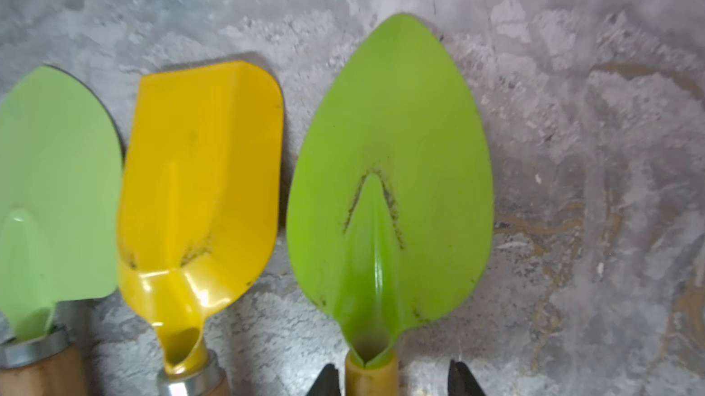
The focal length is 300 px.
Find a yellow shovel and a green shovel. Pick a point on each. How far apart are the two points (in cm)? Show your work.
Yellow shovel: pixel (199, 202), depth ≈ 10.5 cm
Green shovel: pixel (392, 184), depth ≈ 9.3 cm
Gap across the image ≈ 6.7 cm
Depth gap = 10.5 - 9.3 = 1.2 cm
Distance = sqrt(gap across the image^2 + depth gap^2) = sqrt(6.7^2 + 1.2^2) = 6.8 cm
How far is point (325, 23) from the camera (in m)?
0.118
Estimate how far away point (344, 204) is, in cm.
9.7
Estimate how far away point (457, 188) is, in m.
0.093
